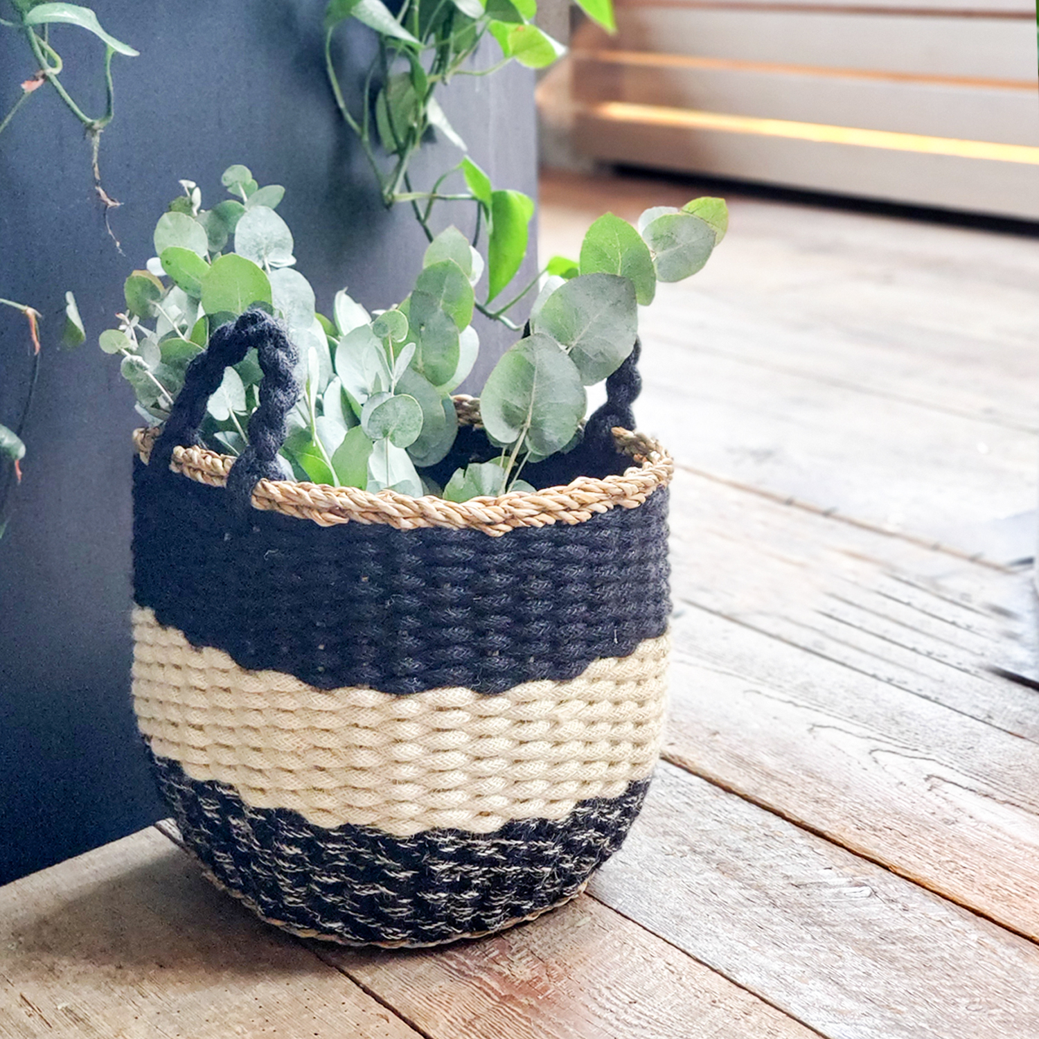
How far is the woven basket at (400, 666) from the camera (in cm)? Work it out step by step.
Opposite edges: (269, 314), (269, 922)
Actual size ≈ 31.7 cm
Size in the image = 922 - 314 = 608 px
Focal length ≈ 1400 px
Depth = focal length · actual size / size in the image = 1400 · 31.7 / 608 = 73.0 cm
